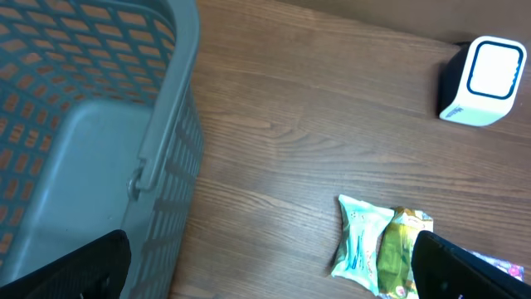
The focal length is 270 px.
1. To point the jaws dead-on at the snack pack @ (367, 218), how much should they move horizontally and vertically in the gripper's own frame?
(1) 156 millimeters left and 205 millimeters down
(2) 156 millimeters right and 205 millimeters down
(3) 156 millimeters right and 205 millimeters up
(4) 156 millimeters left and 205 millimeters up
(2)
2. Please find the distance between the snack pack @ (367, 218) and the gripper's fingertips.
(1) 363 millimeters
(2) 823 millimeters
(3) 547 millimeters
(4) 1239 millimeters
(1)
